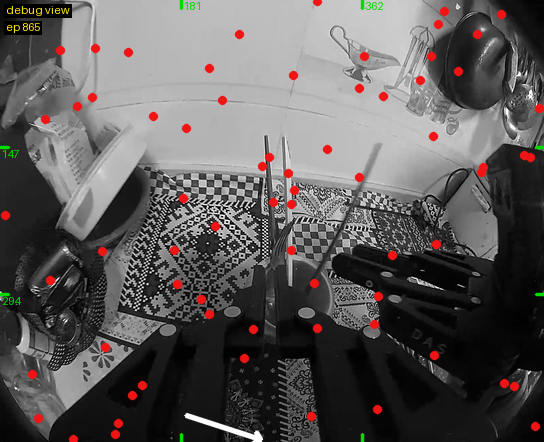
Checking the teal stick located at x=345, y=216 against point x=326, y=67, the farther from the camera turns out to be the teal stick located at x=345, y=216.
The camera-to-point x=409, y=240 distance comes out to 40.7 cm.
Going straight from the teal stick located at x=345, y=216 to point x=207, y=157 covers 28.2 cm.
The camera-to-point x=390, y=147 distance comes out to 36.5 cm.
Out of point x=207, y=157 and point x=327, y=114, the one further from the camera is point x=207, y=157.
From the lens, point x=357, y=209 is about 42.1 cm away.
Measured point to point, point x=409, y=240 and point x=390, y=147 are 21.4 cm apart.
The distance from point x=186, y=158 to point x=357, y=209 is 36.0 cm.
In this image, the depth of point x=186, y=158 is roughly 35.4 cm.
